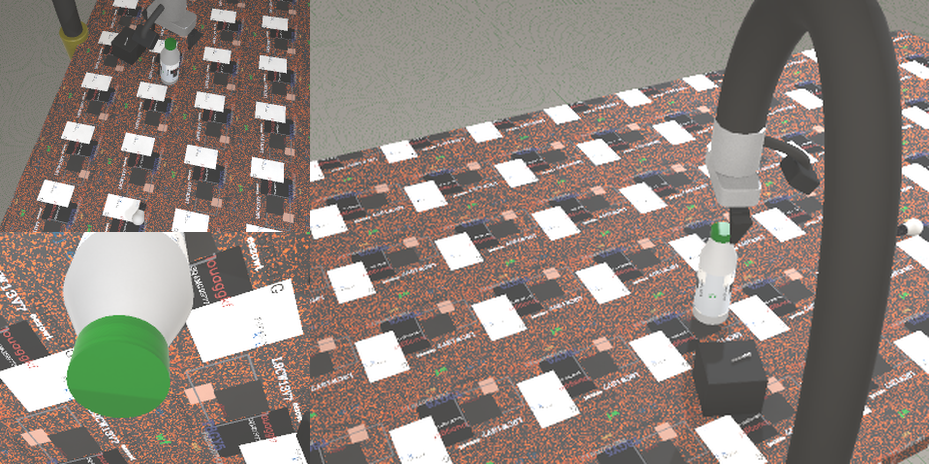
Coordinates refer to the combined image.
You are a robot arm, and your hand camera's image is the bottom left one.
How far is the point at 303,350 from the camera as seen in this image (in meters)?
0.30

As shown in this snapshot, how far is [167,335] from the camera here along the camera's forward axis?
12.3cm

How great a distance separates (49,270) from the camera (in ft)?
0.83

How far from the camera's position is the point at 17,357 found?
303 mm

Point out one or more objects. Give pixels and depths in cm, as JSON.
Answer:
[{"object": "bottle", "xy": [127, 297], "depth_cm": 11.7}]

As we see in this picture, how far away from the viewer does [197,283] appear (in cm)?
25.9

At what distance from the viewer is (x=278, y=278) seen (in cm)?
25.6
